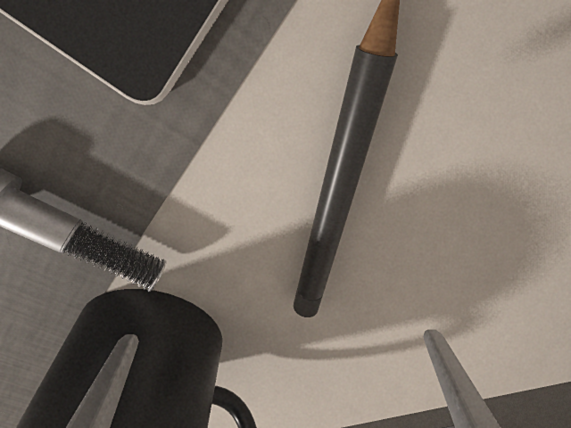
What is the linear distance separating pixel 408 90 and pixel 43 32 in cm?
11.7

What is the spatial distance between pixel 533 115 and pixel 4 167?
20.4 centimetres

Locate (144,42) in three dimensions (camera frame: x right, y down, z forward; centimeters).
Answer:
(-4.3, -5.2, 11.1)

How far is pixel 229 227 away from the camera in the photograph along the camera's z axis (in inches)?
6.55

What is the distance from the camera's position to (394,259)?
0.578 feet

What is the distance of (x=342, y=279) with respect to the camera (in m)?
0.186

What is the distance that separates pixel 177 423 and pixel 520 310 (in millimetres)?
181

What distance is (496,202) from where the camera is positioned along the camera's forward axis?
0.155 meters

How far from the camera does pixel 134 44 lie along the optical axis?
112 millimetres

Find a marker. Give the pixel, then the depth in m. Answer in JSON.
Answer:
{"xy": [348, 152], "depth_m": 0.128}

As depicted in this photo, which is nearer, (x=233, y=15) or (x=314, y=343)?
(x=233, y=15)

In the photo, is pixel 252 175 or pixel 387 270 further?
pixel 387 270

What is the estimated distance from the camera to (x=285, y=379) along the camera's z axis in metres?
0.245

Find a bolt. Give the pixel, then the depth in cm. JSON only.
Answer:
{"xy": [72, 234], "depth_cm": 14.8}

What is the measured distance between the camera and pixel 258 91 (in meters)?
0.129

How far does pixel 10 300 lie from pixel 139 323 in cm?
8.3

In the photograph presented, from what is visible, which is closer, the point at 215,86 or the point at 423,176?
the point at 215,86

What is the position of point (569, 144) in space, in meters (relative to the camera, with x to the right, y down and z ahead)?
(0.107, -0.026, 0.138)

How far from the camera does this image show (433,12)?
113 mm
